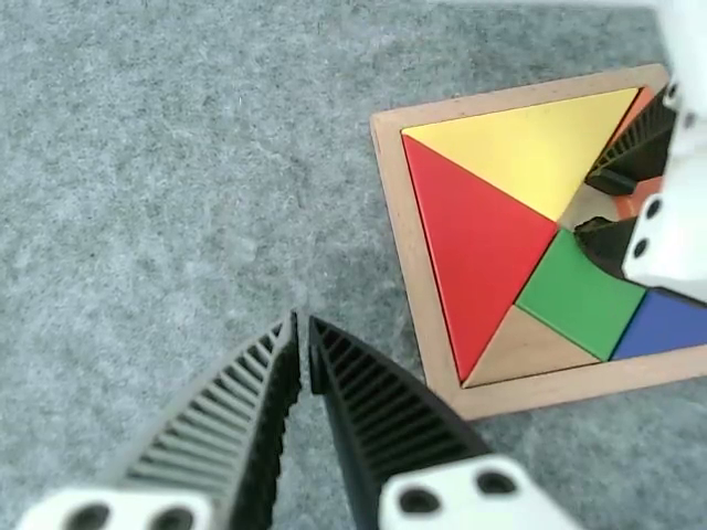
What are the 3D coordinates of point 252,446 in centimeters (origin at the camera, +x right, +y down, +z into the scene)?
(-1.5, 3.0, 8.2)

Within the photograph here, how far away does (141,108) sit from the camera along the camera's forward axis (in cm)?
18.6

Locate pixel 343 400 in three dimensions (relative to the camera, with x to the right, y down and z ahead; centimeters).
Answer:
(0.0, 2.6, 9.6)

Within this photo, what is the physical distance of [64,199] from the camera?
178mm

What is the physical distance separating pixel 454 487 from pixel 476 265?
0.364 feet

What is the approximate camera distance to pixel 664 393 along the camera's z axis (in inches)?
6.50

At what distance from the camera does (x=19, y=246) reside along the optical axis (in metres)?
0.174

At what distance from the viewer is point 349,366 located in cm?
10.6

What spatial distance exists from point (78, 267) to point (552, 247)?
0.532ft

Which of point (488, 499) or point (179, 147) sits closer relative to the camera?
point (488, 499)

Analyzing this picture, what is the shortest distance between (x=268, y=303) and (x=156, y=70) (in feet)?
0.323

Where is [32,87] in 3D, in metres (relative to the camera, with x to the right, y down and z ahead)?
(-0.117, -0.066, 0.188)

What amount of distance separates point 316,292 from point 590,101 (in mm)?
121

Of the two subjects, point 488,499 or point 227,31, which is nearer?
point 488,499

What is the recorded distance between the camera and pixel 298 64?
0.618 feet

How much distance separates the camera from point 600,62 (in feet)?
0.618

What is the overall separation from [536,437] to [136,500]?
0.134m

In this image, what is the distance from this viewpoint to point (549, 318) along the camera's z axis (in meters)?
0.168

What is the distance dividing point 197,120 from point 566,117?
0.440 feet

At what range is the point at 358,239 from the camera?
0.577 feet

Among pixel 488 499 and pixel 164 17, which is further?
pixel 164 17
